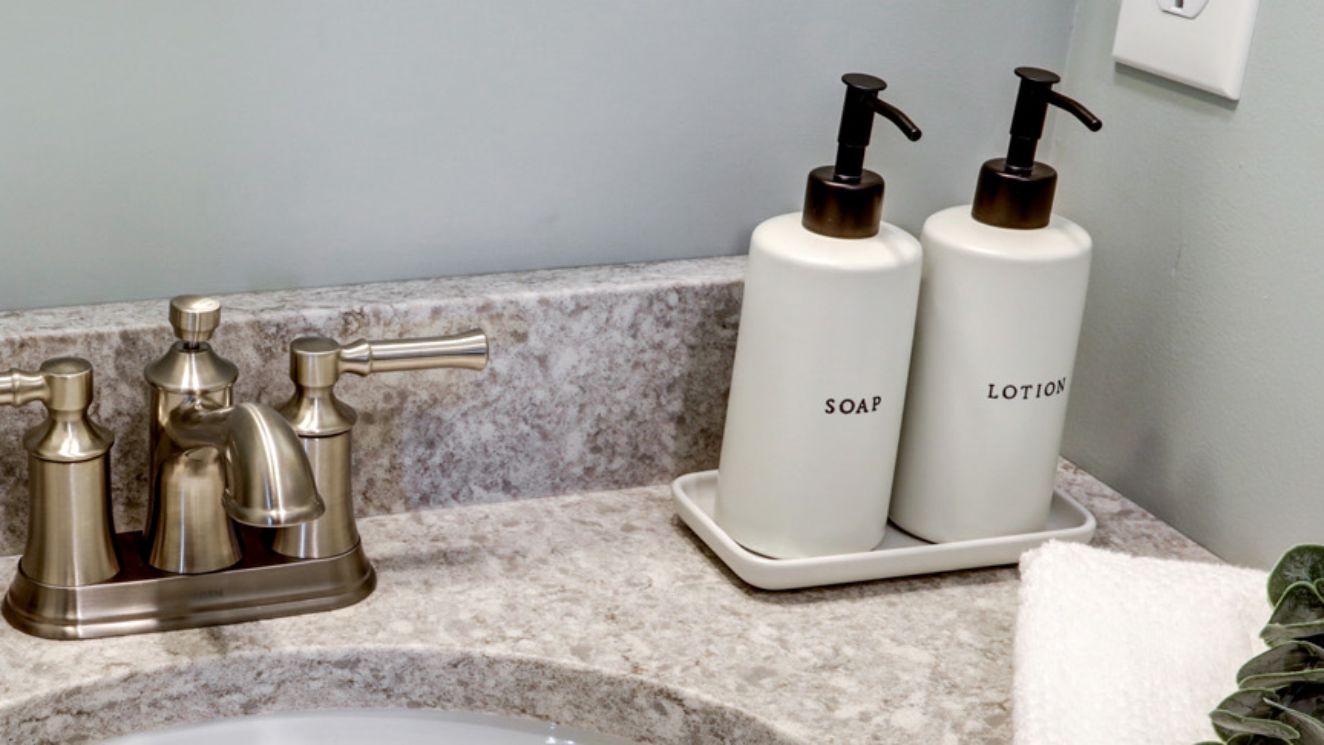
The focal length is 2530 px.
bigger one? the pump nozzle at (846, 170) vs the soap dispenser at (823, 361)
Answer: soap dispenser
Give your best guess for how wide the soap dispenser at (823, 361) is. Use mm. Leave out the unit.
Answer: 67
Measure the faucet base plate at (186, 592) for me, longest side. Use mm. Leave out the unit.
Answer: 148
